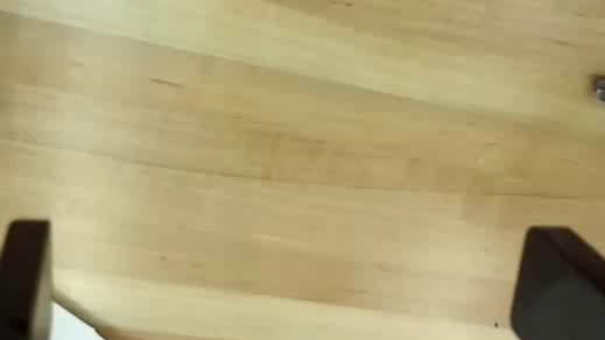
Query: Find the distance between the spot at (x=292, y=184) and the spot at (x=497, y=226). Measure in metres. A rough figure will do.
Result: about 0.11 metres
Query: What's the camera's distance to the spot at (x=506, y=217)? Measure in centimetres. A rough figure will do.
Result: about 43 centimetres
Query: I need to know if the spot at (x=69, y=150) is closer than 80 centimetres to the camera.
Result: yes
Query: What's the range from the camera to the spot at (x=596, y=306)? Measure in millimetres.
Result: about 145 millimetres
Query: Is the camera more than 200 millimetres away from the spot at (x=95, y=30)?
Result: yes
